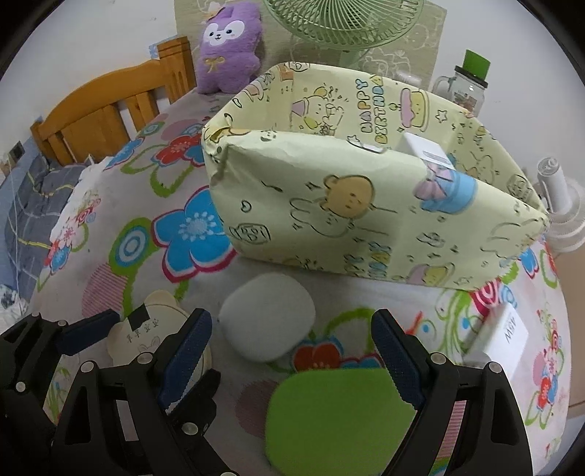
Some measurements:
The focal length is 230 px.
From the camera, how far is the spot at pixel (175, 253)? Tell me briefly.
Looks like 16.0cm.
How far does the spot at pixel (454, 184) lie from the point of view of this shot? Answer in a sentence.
It's about 6.7cm away.
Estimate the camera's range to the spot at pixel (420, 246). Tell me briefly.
Roughly 10.2cm.
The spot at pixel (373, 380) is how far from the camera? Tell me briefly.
10.9cm.
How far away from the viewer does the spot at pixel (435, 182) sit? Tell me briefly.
Depth: 6.9cm.
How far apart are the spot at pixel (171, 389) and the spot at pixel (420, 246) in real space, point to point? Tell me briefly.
12.9cm
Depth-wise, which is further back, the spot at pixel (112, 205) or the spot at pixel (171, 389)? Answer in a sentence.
I think the spot at pixel (112, 205).
